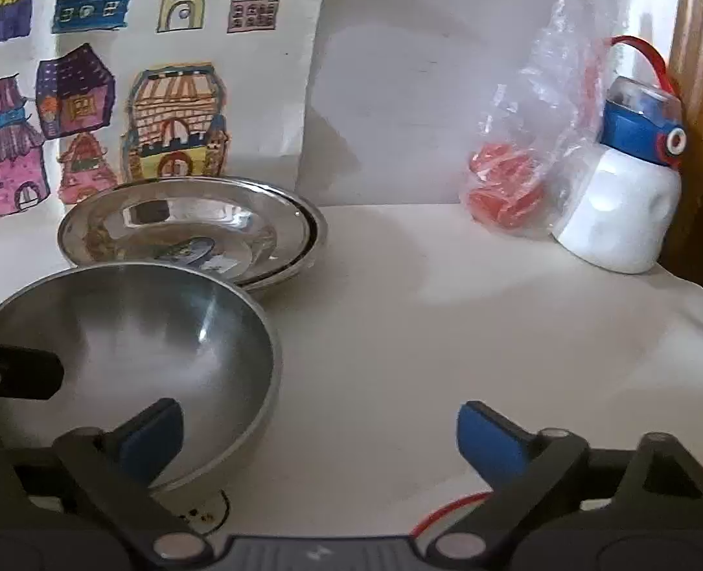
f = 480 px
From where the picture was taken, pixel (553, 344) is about 27.5cm away.
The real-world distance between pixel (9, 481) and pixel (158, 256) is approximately 24.3cm.
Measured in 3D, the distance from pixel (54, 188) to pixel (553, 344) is 37.5cm.
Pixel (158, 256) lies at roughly 28.8cm from the camera.
